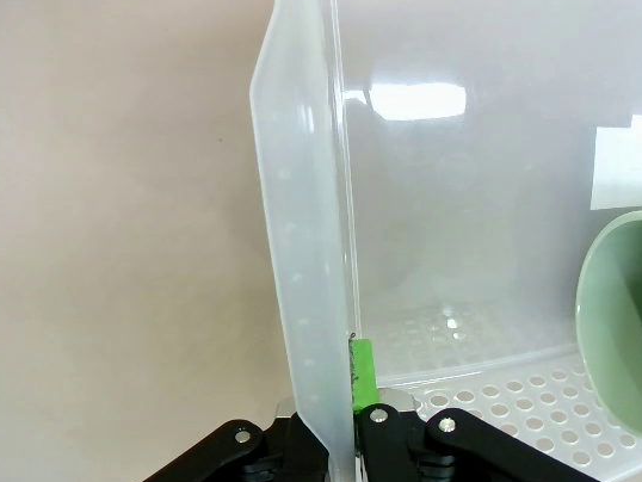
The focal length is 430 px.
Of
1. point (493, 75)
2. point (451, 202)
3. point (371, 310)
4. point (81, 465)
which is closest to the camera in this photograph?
point (493, 75)

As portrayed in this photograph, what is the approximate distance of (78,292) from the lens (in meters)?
0.203

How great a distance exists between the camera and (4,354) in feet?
0.742

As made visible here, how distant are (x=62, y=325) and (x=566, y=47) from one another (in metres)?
0.290

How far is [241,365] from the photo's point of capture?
21.1 centimetres

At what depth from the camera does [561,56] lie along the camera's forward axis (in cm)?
15.3

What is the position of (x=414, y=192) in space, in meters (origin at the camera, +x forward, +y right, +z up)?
(0.178, 0.039, 0.020)

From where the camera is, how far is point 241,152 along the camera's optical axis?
17.3 cm

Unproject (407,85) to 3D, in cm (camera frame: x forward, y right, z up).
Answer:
(16.0, 3.4, 6.1)

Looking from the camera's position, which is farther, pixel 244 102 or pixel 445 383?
pixel 445 383

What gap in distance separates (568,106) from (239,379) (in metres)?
0.206

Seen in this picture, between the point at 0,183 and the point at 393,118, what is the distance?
0.661 ft

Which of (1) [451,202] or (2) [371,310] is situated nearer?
(1) [451,202]

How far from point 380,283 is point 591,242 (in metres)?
0.112

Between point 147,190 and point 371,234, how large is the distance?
0.333 ft

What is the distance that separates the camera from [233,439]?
0.092 meters

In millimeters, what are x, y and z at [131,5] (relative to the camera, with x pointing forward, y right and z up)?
(152, -81, 99)

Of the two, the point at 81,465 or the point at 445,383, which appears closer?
the point at 445,383

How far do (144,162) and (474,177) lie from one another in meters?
0.143

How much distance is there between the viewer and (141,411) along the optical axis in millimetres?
228

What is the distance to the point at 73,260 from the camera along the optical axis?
0.197m

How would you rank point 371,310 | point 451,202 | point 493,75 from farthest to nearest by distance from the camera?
point 371,310, point 451,202, point 493,75

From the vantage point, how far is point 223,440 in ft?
0.299
